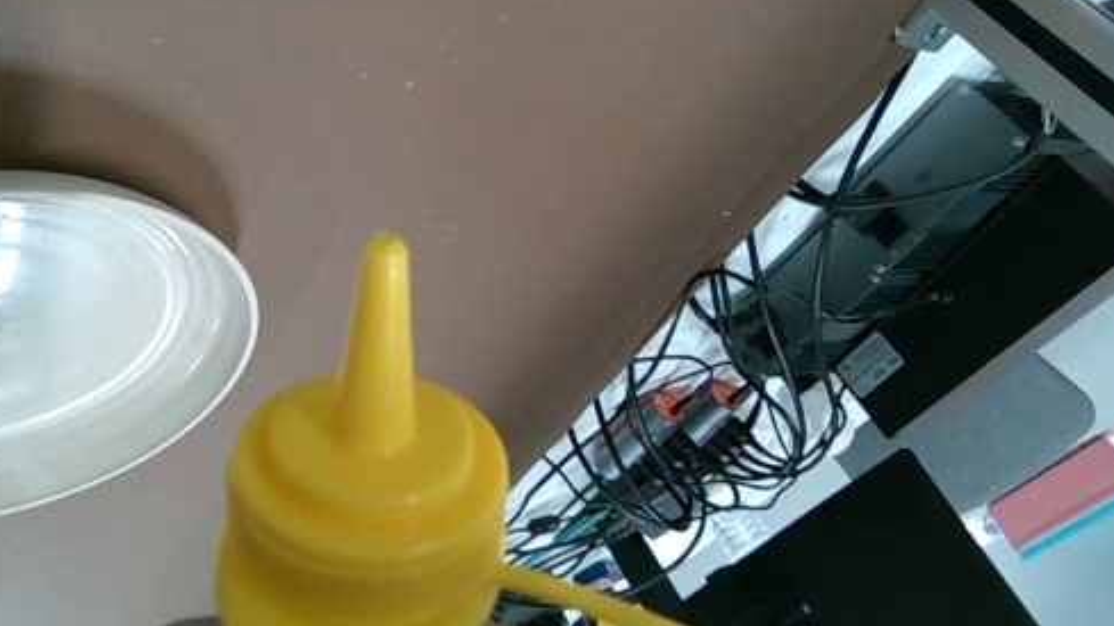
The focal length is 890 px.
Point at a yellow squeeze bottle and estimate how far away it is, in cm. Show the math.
Pixel: (367, 474)
Endpoints: (228, 510), (503, 539)
Size in the image = sqrt((503 - 228)^2 + (539 - 510)^2) = 277 px
Real size ≈ 3.6 cm
Distance = focal length * real size / size in the image = 890 * 3.6 / 277 = 11.6 cm
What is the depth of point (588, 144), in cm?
41.7
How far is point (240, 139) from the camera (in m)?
0.32
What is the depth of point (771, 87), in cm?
44.8
